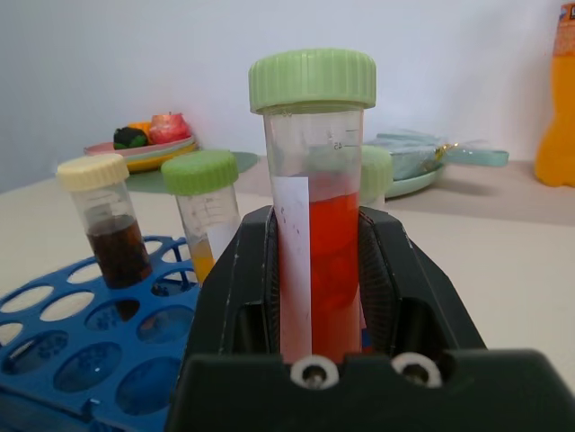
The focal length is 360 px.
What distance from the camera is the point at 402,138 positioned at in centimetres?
46.2

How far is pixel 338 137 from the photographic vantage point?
0.275 ft

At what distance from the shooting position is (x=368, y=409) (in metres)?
0.049

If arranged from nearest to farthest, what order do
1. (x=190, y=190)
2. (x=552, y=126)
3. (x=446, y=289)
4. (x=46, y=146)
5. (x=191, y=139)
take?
1. (x=446, y=289)
2. (x=190, y=190)
3. (x=552, y=126)
4. (x=191, y=139)
5. (x=46, y=146)

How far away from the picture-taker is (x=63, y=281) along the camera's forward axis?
21.9 centimetres

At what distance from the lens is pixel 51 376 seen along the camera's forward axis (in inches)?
5.63

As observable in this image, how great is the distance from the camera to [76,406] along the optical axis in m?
0.127

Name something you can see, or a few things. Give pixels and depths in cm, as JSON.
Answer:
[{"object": "red tube", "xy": [319, 226], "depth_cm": 8.6}]

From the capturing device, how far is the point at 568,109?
1.160 ft

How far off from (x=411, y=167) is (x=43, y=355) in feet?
1.210

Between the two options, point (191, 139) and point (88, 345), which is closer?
point (88, 345)

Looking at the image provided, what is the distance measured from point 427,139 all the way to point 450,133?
2.57 inches

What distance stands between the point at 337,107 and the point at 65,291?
0.204 metres

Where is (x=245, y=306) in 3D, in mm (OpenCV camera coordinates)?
(-7, 16, 64)

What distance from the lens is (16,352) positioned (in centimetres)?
16.8

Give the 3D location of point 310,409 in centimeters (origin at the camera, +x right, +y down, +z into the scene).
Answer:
(0.4, 2.7, 4.9)

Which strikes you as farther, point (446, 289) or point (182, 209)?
point (182, 209)

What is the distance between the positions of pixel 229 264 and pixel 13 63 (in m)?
1.069
